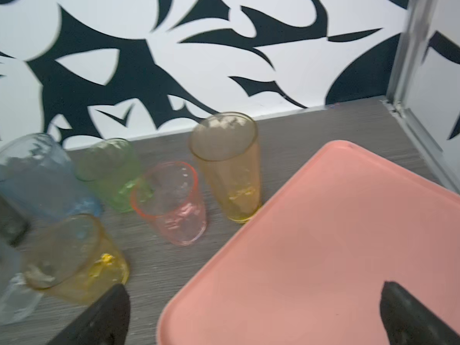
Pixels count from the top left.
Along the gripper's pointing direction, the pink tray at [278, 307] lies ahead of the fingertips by 129 millimeters.
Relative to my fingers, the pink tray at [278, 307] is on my right.
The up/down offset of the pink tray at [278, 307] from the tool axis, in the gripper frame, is 206 millimeters down.
